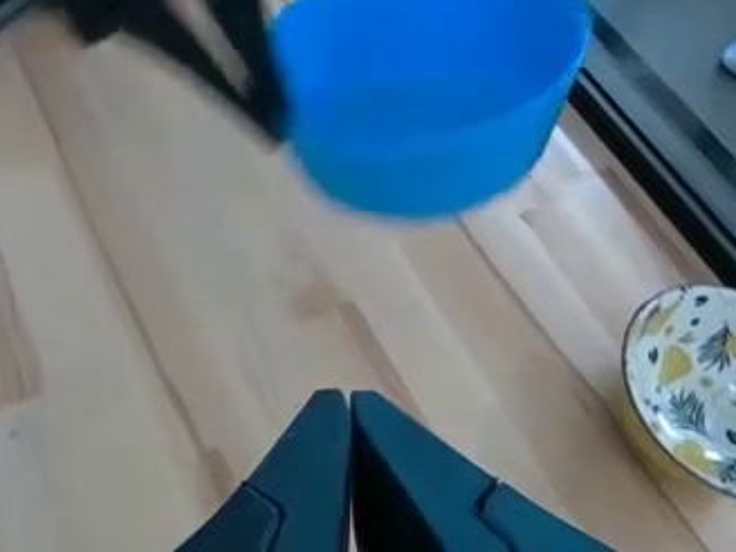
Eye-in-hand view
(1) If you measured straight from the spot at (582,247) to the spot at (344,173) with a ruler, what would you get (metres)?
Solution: 0.28
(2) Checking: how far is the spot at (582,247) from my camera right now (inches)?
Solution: 19
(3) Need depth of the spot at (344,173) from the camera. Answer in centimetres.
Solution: 26
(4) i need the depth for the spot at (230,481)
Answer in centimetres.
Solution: 36
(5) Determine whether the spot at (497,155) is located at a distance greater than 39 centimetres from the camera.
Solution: Nope.
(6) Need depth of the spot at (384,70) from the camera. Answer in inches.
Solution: 12
